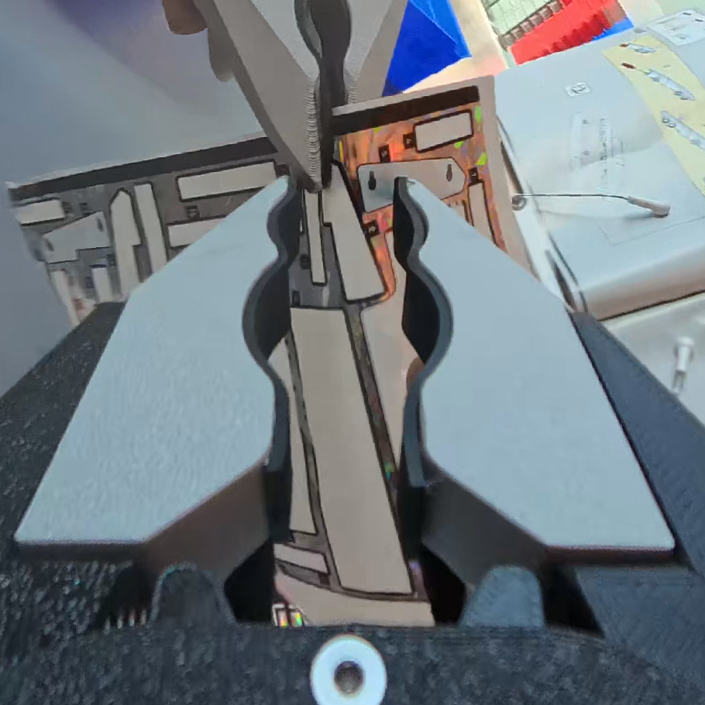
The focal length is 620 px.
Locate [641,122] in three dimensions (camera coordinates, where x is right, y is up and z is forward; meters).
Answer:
(0.205, 0.166, 0.418)

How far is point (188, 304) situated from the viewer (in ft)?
0.311

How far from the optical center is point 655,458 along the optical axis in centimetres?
7.5

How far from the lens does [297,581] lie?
0.191 m

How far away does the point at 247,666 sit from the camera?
0.056 metres

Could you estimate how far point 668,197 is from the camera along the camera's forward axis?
397 millimetres

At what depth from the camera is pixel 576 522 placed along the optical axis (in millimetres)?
70

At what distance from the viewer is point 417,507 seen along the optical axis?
0.083 m

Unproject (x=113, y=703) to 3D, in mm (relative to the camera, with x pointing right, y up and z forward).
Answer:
(-18, -26, 54)

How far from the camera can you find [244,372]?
0.084 m

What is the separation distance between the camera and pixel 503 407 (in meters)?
0.080
